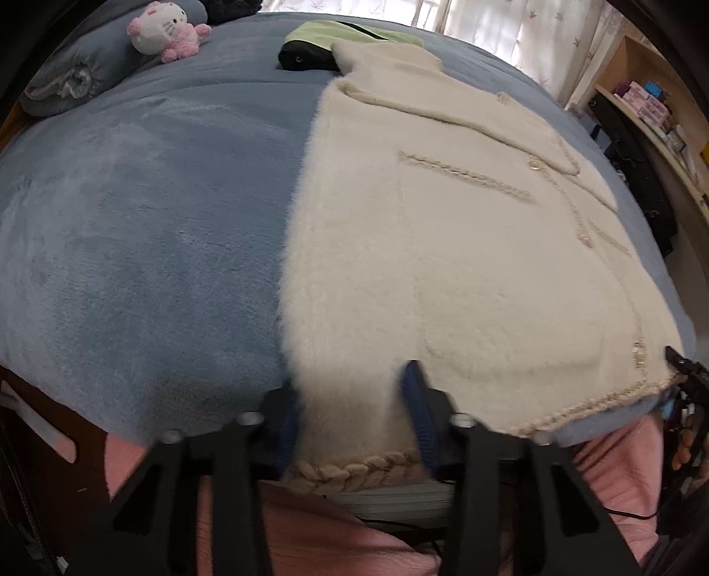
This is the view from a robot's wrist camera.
lens-to-surface at (x=348, y=139) distance	205 mm
more distant: the surface at (x=473, y=408) or the surface at (x=444, y=394)	the surface at (x=473, y=408)
spatial distance the surface at (x=444, y=394) to the surface at (x=460, y=337)	45 mm
the surface at (x=581, y=360) depth value	132 mm
more distant: the surface at (x=460, y=337) or the surface at (x=298, y=213)	the surface at (x=298, y=213)
the surface at (x=479, y=248) depth	163 mm
d(the surface at (x=581, y=360), the surface at (x=473, y=408))	99 mm
